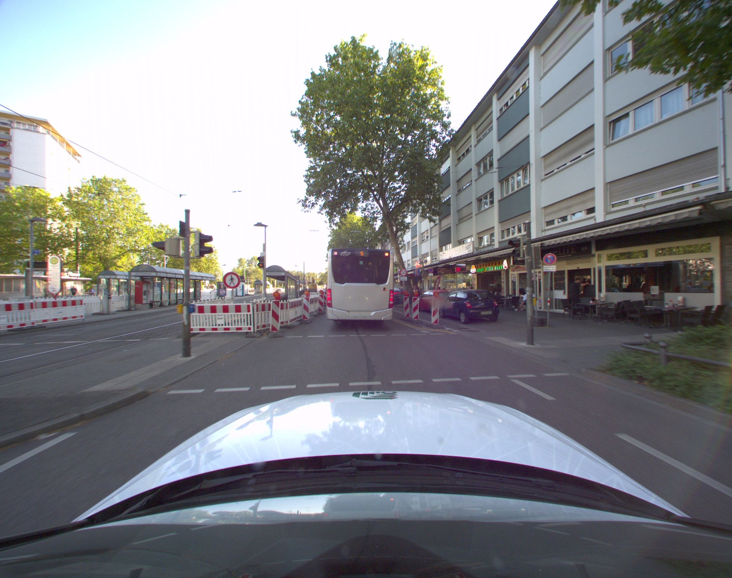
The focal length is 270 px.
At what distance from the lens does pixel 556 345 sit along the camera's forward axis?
736 cm

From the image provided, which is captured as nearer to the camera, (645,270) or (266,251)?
(266,251)

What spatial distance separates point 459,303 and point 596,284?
19.7ft

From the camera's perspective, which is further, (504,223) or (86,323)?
(504,223)

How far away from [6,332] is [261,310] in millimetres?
9131

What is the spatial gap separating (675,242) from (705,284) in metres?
1.61

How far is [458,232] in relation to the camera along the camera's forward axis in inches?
1008

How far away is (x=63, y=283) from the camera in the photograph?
42.1ft

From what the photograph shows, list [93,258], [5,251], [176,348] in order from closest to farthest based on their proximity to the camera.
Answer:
[176,348] → [93,258] → [5,251]

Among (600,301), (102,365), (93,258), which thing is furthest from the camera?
(93,258)

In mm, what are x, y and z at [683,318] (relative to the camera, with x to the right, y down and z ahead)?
(9815, 975, 8617)

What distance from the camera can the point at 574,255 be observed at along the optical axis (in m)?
13.2

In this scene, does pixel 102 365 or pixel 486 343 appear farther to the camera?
pixel 486 343

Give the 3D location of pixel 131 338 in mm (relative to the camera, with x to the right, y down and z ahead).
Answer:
(-7814, 1650, 8925)

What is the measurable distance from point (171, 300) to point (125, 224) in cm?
2857

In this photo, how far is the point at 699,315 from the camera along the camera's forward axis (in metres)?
8.32

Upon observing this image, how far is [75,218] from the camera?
37.8 meters

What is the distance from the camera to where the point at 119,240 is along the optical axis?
131ft

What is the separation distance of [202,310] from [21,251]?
46.6 meters

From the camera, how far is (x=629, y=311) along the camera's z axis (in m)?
10.1

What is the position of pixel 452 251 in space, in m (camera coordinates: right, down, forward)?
(6.59, -2.85, 22.09)

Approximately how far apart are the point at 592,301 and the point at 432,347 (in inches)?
352

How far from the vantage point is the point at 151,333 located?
9700 millimetres
